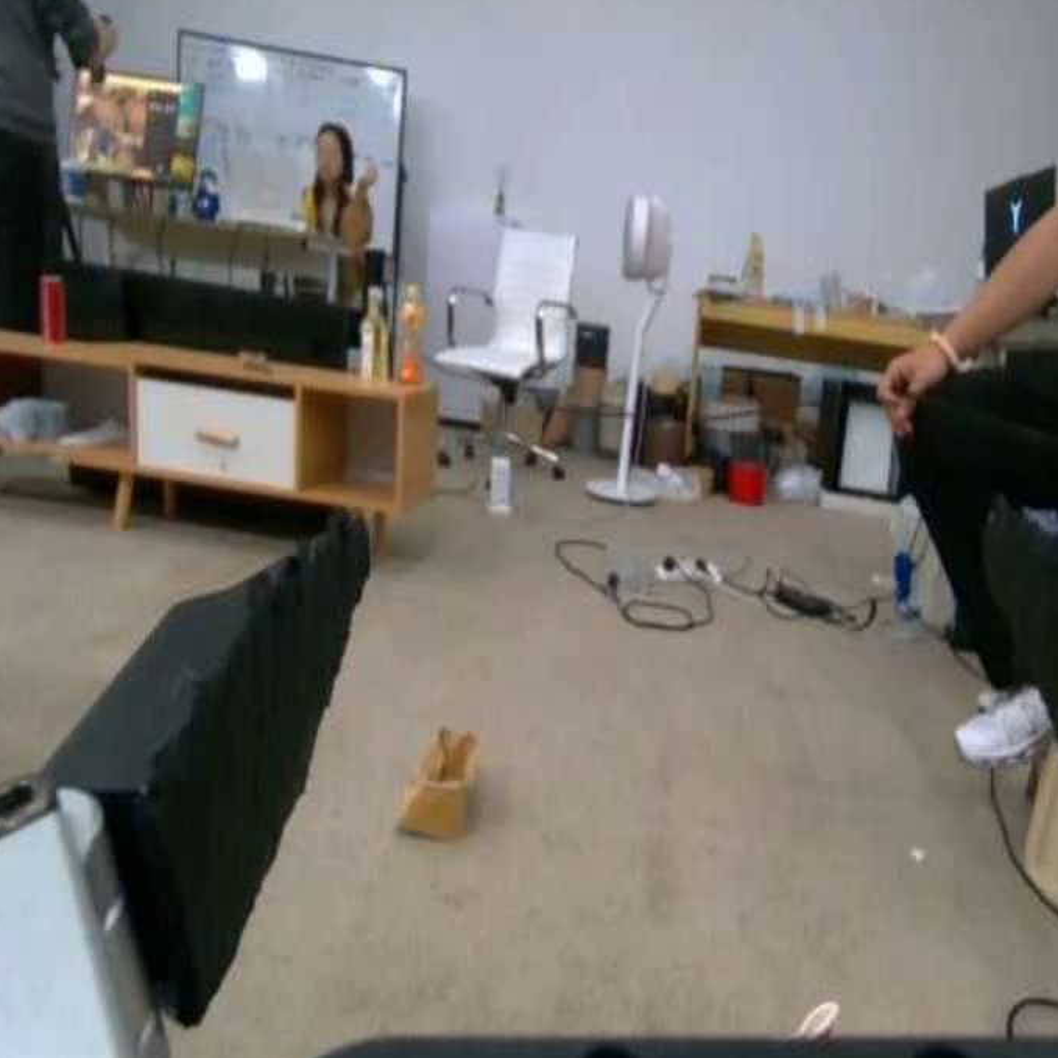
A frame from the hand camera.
Q1. What's the grasp width for the tan paper bag in cm? Tell me briefly.
A1. The tan paper bag: about 8.5cm.

